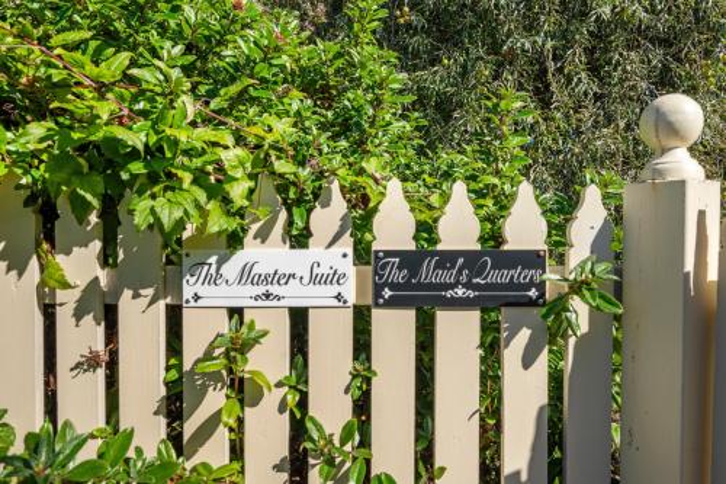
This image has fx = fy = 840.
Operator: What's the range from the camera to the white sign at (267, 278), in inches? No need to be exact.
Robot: ~56 inches
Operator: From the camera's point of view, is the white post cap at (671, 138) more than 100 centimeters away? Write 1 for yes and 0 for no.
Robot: 1
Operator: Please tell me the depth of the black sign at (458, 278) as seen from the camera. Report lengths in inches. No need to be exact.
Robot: ~56 inches
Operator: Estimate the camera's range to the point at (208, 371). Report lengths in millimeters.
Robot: ~1410 millimeters
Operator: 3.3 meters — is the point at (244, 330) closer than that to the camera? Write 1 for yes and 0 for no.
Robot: 1
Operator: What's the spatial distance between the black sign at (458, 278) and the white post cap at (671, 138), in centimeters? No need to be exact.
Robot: ~42 centimeters
